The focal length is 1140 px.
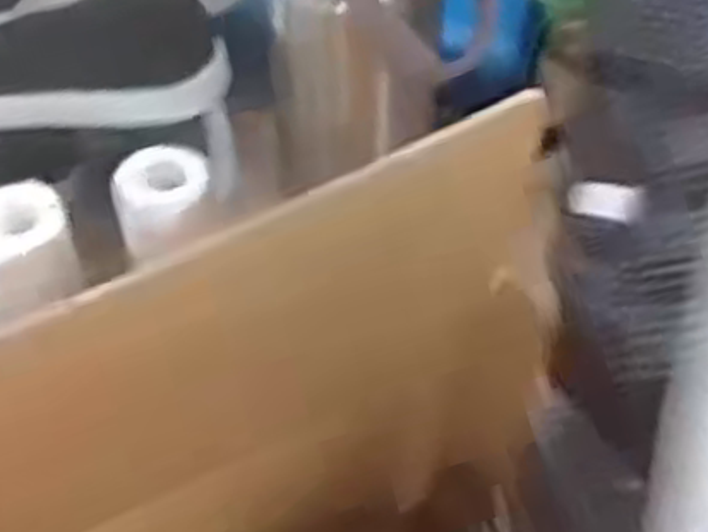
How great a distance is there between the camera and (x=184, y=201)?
0.59 meters

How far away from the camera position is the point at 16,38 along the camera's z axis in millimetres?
650

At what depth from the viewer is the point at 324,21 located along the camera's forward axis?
24.37 inches

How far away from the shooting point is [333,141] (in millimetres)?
677

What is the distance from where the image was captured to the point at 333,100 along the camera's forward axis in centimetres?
65.9

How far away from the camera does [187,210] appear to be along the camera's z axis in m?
0.58

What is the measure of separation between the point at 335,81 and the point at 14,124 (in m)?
0.19

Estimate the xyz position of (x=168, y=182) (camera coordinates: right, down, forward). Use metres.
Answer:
(-0.097, -0.044, 0.603)

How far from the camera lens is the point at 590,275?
0.24m

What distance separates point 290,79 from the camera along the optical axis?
2.155 feet

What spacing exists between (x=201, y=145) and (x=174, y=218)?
130 mm

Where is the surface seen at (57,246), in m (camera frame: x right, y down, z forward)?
(-0.150, -0.010, 0.586)

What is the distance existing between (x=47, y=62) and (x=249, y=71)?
4.93 inches

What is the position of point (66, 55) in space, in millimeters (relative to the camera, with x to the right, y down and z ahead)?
(-165, -121, 663)

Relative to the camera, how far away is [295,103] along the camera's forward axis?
667mm

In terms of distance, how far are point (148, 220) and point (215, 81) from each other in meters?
0.13

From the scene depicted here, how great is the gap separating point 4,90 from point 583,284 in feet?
1.67
